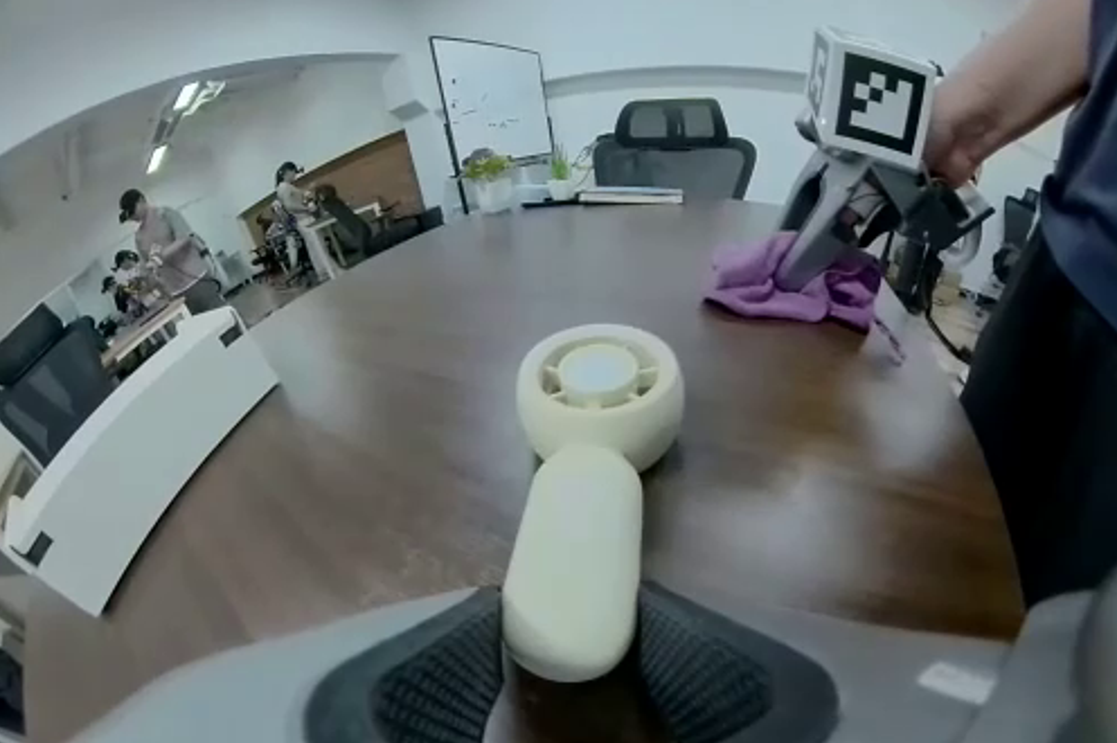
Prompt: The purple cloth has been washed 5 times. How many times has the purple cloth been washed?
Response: 5 times

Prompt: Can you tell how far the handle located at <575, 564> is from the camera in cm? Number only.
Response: 9.2

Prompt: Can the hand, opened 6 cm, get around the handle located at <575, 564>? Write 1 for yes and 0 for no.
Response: 1

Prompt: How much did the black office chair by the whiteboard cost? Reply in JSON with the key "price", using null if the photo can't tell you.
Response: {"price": null}

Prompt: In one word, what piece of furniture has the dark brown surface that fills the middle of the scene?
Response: Table

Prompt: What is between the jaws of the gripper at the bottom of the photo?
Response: A cream-coloured object with a round, fan-like head

